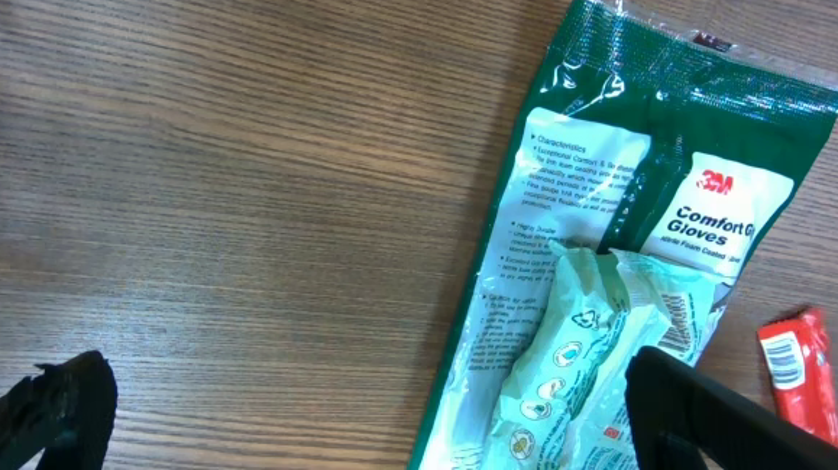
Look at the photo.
Input: Scanning sideways across the image, starting from which edge, right or left, would the red packet at pixel (793, 339) turn up later?
Output: Left
Input: To approach the red packet at pixel (793, 339) from the side facing the pale green packet at pixel (559, 427), do I come in from the left or right, in the camera view?
Output: Left
Input: For someone standing in front of the camera and facing it, is the package at pixel (667, 139) to their right or left?
Output: Left
